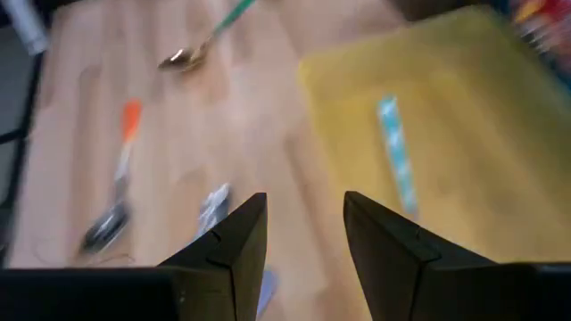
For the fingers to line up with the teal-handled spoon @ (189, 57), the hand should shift 13.7 cm to the left.
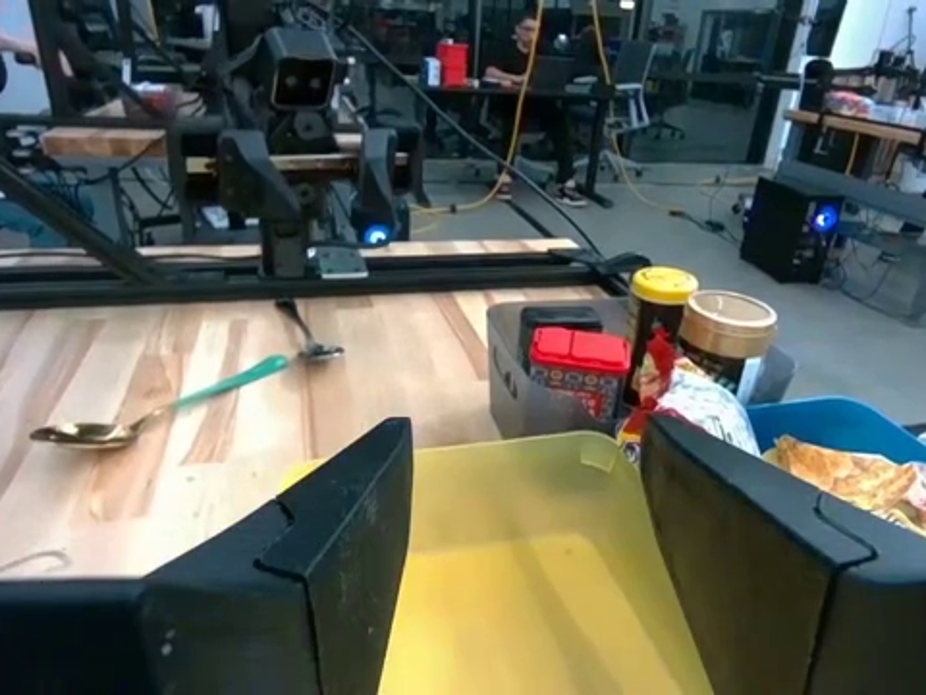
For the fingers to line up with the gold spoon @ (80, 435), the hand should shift 27.9 cm to the left.
